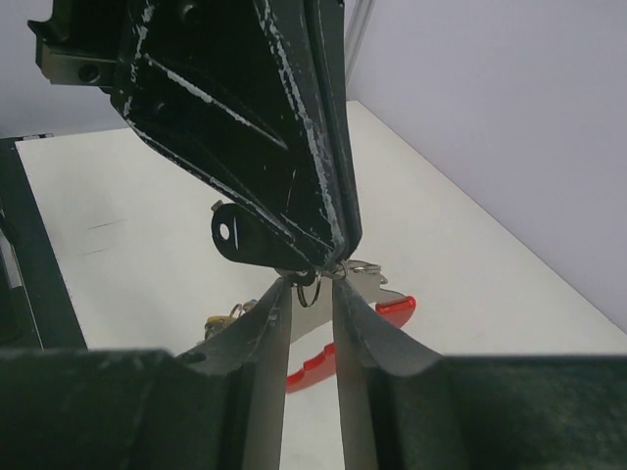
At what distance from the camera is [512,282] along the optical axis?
63.8 cm

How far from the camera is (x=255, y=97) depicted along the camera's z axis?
0.109 meters

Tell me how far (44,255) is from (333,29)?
0.477 metres

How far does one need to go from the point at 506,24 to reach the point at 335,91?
690mm

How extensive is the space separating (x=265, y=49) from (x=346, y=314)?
0.076 metres

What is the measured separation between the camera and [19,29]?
544 millimetres

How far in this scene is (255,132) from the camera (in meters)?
0.113

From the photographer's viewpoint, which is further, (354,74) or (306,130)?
(354,74)

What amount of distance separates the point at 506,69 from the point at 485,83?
0.140 feet

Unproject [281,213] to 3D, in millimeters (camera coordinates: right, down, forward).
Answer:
(-10, -8, 118)

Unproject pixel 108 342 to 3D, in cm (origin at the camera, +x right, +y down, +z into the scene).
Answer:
(-21.8, 10.8, 40.1)

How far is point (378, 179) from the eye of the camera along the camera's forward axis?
0.743m

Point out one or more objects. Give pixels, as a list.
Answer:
- yellow key (221, 322)
- keyring (311, 290)

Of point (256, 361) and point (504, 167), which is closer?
point (256, 361)

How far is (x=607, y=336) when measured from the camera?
1.990 ft

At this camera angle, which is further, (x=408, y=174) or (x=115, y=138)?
(x=408, y=174)

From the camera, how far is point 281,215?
11.8 centimetres

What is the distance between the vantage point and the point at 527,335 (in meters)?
0.563
